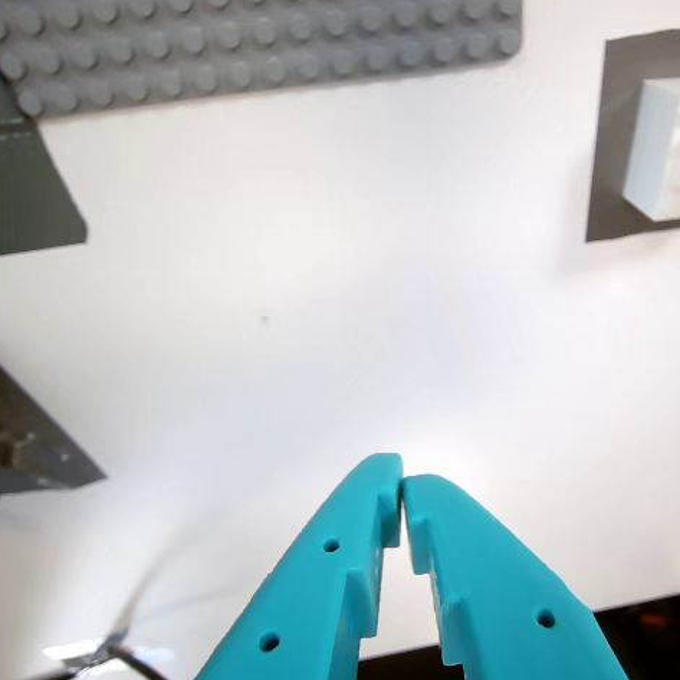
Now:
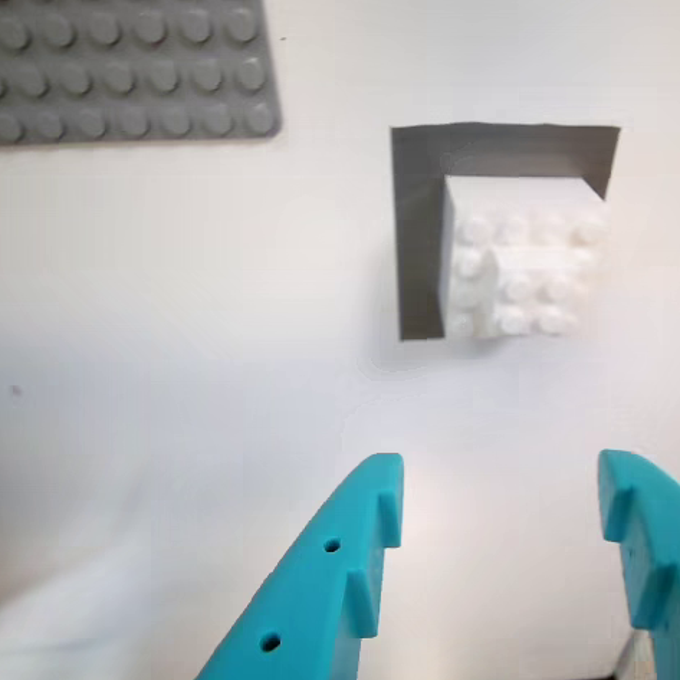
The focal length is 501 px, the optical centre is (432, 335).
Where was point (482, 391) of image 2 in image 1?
[647, 288]
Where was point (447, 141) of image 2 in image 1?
[648, 48]
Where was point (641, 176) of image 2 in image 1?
out of view
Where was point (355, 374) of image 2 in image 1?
[543, 280]
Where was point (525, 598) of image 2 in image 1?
[660, 501]
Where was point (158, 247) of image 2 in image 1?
[401, 172]
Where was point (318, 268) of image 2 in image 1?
[527, 179]
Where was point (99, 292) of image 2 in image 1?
[347, 220]
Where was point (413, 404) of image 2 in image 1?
[587, 306]
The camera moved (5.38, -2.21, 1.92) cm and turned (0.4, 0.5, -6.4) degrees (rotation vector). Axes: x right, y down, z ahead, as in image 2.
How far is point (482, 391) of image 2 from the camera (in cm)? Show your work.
Match in image 1: (647, 288)
Lens distortion: small
With the camera's turn undone = (647, 288) rotated by (-0.4, -0.5, 6.4) degrees = (645, 316)
Shift in x = 645 − 482 = 163 px
Pixels from centre = 645 − 432 = 213 px
Depth = (focal length × move right − pixels from centre × move ahead) / shift = (501 × 5.38 − 213 × 1.92) / 163 = (2695.38 − 408.96) / 163 = 2286.42 / 163 = 14.0 cm
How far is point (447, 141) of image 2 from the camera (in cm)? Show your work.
Match in image 1: (648, 48)
Lens distortion: small
With the camera's turn undone = (648, 48) rotated by (-0.4, -0.5, 6.4) degrees = (672, 79)
Shift in x = 672 − 447 = 225 px
Pixels from centre = 672 − 432 = 240 px
Depth = (focal length × move right − pixels from centre × move ahead) / shift = (501 × 5.38 − 240 × 1.92) / 225 = (2695.38 − 460.8) / 225 = 2234.58 / 225 = 9.9 cm
